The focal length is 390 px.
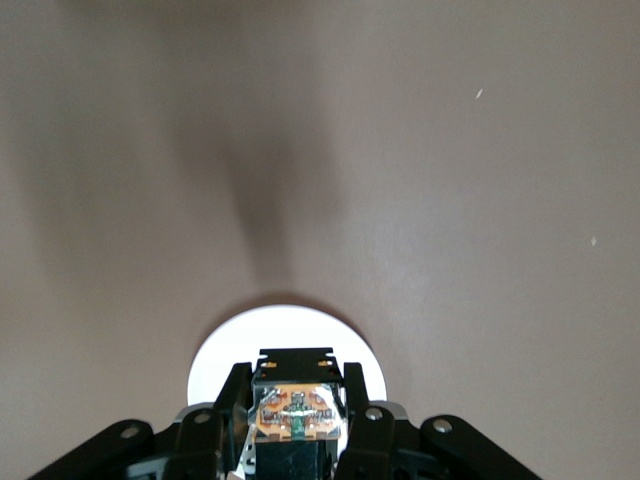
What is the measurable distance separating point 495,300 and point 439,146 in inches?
5.85

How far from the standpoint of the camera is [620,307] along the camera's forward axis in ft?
1.147

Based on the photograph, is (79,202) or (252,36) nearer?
(252,36)

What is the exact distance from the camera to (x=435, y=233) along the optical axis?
1.130 feet

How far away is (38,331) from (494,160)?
1.481 feet

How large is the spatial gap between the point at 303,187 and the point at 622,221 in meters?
0.283

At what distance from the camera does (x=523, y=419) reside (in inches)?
14.54

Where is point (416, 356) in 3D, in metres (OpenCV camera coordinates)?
(0.088, 0.108, 0.362)

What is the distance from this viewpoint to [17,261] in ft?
1.176

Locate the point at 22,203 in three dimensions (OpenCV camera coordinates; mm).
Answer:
(-274, -35, 350)

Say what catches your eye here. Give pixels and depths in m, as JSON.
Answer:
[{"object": "orange switch", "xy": [295, 411], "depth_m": 0.144}]

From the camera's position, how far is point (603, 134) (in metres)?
0.327

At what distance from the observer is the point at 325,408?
14.5 cm

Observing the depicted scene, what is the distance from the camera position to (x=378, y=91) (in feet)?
1.073

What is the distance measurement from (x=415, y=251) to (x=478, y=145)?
0.106 m

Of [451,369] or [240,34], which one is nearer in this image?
[240,34]

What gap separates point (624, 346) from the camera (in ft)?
1.166
